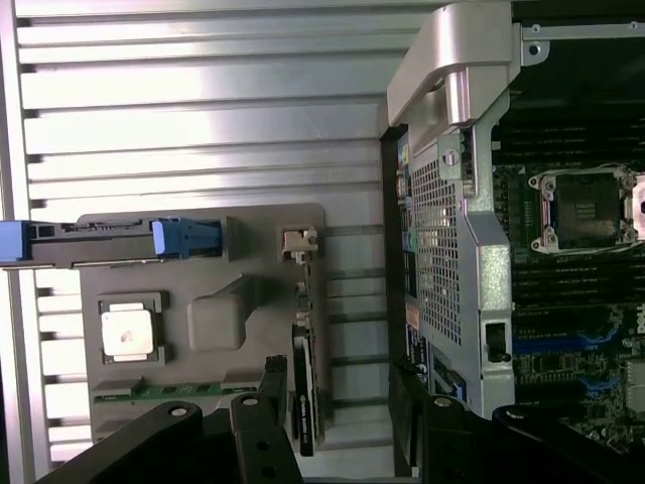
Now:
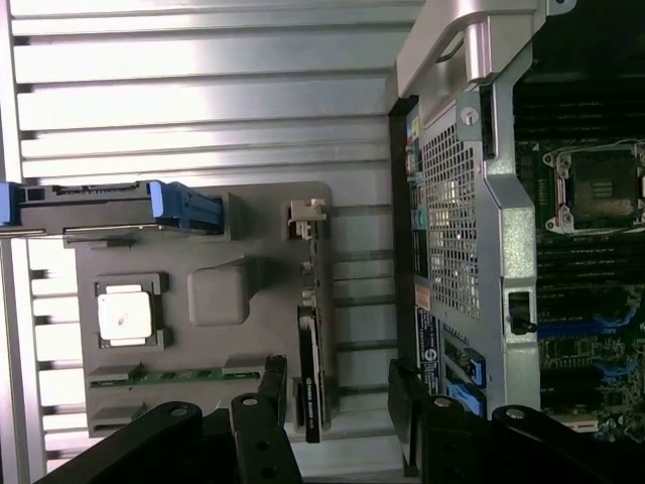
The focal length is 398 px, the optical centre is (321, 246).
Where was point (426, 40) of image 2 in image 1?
[412, 81]
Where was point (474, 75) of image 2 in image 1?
[454, 119]
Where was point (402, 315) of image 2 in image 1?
[393, 331]
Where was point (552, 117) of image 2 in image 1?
[538, 142]
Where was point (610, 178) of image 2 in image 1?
[593, 200]
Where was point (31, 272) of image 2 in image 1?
[37, 290]
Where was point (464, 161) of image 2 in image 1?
[447, 195]
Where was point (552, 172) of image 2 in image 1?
[538, 195]
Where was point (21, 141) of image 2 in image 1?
[28, 164]
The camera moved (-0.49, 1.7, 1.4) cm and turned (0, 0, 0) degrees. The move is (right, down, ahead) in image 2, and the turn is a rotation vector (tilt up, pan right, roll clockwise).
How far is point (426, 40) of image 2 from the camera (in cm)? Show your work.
Same point in image 1: (412, 81)
Lens distortion: small
Corrected for the turn = (412, 81) rotated by (0, 0, 0) degrees = (412, 81)
Parallax in y = 81 − 40 = 41 px
Pixels from centre = 81 − 246 = -165 px
Depth = (focal length × move down − pixels from centre × move ahead) ÷ parallax = (398 × 1.7 − (-165) × 1.4) ÷ 41 = (676.6 − (-231)) ÷ 41 = 907.6 ÷ 41 = 22.1 cm
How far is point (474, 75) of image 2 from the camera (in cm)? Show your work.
Same point in image 1: (454, 119)
Lens distortion: small
Corrected for the turn = (454, 119) rotated by (0, 0, 0) degrees = (454, 119)
Parallax in y = 119 − 75 = 44 px
Pixels from centre = 119 − 246 = -127 px
Depth = (focal length × move down − pixels from centre × move ahead) ÷ parallax = (398 × 1.7 − (-127) × 1.4) ÷ 44 = (676.6 − (-177.8)) ÷ 44 = 854.4 ÷ 44 = 19.4 cm
